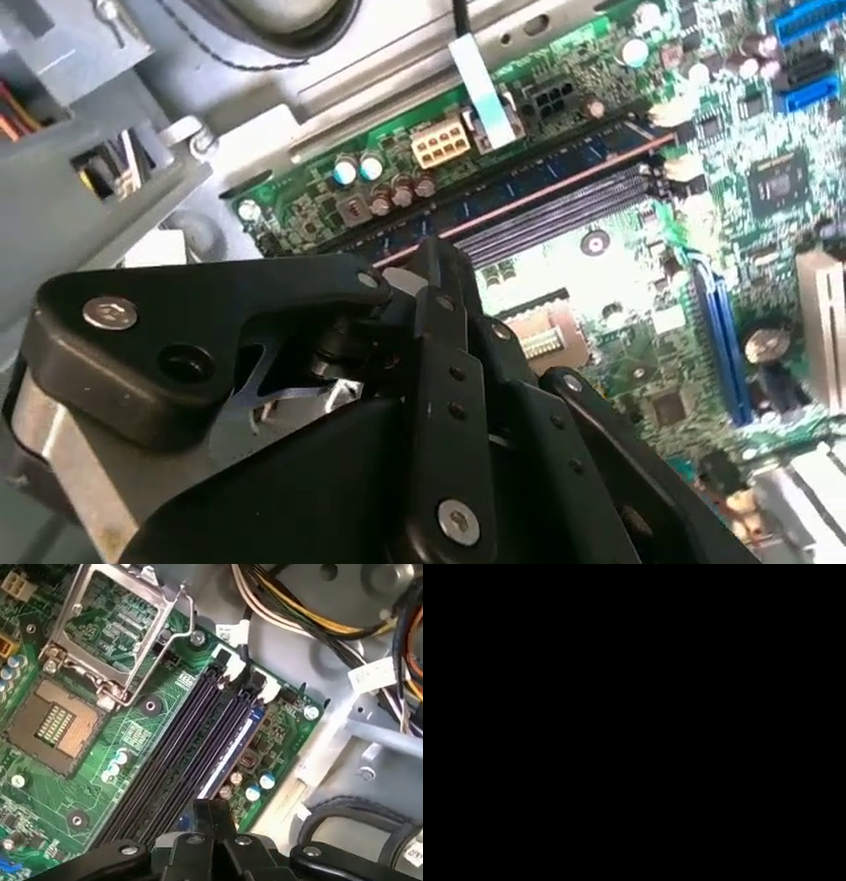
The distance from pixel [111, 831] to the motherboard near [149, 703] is 7.1 centimeters.
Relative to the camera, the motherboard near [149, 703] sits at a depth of 21.0 centimeters.
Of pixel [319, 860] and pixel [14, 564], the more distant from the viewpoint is pixel [14, 564].
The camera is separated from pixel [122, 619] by 20.4 centimeters.
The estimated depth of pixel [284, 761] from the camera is 22.1 centimeters.
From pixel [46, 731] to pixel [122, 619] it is 7.2 centimeters.
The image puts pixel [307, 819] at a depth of 23.7 centimeters.
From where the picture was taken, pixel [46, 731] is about 20.8 centimeters away.
